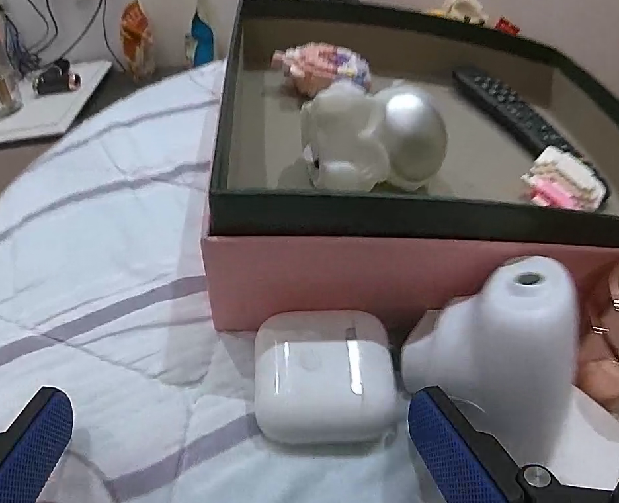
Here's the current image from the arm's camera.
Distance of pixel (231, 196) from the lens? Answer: 10.1 centimeters or so.
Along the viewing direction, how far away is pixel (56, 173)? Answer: It's roughly 18.3 centimeters from the lens.
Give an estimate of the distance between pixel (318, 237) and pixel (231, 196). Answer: Roughly 2.6 centimeters in a straight line.
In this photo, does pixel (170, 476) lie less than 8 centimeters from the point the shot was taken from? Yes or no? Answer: no
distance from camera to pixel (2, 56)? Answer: Looks like 66.2 centimeters.
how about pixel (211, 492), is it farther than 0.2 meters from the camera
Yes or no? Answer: no
